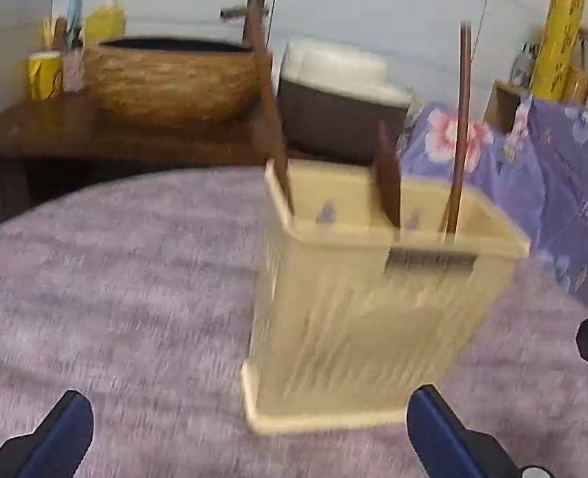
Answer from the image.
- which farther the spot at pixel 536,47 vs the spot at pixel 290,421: The spot at pixel 536,47.
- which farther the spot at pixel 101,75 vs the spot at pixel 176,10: The spot at pixel 176,10.
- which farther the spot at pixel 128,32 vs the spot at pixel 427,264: The spot at pixel 128,32.
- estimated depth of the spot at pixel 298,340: 0.21 meters.
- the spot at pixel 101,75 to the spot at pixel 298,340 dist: 0.66 meters.
